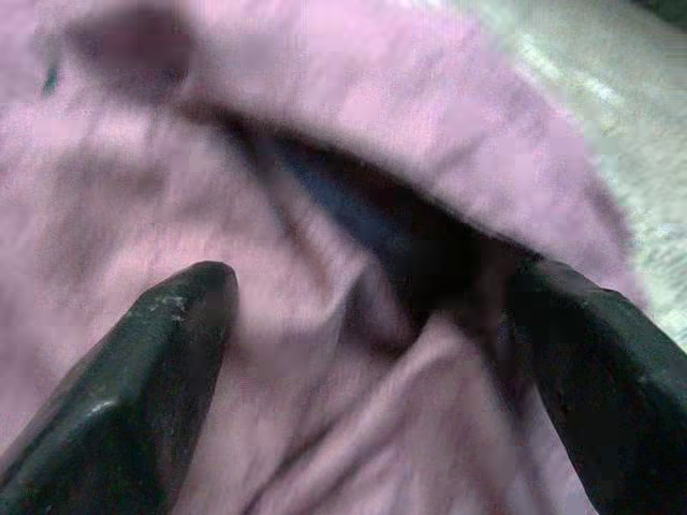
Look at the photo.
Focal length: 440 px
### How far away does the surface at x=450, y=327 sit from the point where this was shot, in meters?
approximately 0.11 m

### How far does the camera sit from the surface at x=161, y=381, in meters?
approximately 0.06 m

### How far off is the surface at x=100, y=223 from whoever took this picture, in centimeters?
approximately 10 cm

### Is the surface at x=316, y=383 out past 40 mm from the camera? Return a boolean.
true

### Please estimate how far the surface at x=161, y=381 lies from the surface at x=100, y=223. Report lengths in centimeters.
approximately 5 cm

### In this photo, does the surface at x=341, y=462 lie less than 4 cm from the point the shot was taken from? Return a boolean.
false

